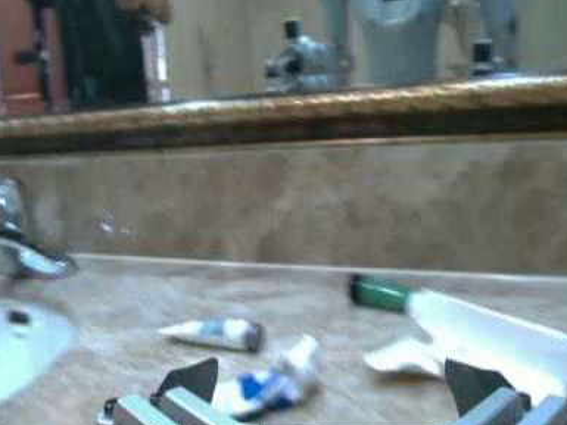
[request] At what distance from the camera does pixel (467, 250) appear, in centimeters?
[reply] 57.6 cm
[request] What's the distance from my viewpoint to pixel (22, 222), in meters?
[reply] 0.729 m
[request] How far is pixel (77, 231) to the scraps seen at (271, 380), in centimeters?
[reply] 52.8 cm
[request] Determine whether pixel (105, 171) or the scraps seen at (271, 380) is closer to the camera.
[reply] the scraps seen at (271, 380)
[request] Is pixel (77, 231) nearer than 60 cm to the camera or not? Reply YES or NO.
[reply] NO
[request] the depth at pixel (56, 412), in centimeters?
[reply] 43.1 cm
